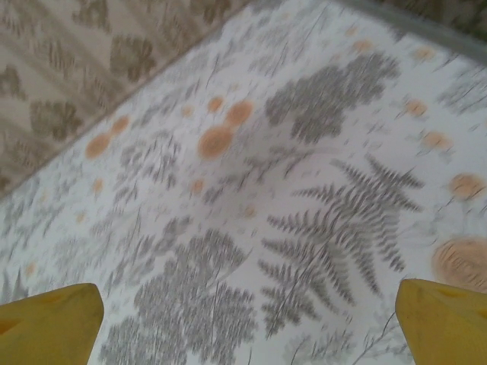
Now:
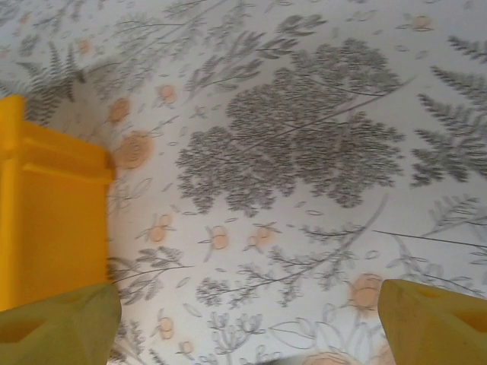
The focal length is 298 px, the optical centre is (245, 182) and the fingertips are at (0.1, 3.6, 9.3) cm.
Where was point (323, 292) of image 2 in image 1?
out of view
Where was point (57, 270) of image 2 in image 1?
out of view
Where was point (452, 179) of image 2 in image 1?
[291, 324]
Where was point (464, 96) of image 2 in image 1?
[285, 257]
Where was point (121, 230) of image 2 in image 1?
out of view
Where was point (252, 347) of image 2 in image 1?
out of view
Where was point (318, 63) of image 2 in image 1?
[191, 252]
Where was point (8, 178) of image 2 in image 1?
out of view
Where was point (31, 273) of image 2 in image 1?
out of view
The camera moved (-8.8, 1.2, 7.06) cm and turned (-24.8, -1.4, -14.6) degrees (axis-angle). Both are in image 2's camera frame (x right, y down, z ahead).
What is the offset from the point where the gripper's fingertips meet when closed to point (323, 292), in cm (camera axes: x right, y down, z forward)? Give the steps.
In image 1: out of view, so can't triangulate
Depth ~ 16.9 cm
Right of the camera = (x - centre x) * depth / focal length = (323 - 245) * 16.9 / 298 = 4.4 cm
Down from the camera = (y - centre y) * depth / focal length = (292 - 182) * 16.9 / 298 = 6.2 cm
From the fingertips = (right, down, depth) - fingertips = (4.4, 6.2, 16.9) - (0.1, 3.6, 9.3) = (4.3, 2.6, 7.6) cm
Would the fingertips close on that exact spot? no
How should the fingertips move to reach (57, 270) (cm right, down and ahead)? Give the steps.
In image 1: out of view, so can't triangulate
Depth ~ 17.5 cm
Right of the camera ~ -11.2 cm
Down from the camera ~ 5.2 cm
From the fingertips = (right, down, depth) - fingertips = (-11.2, 5.2, 17.5) - (0.1, 3.6, 9.3) = (-11.3, 1.6, 8.2) cm
Would the fingertips close on that exact spot? no
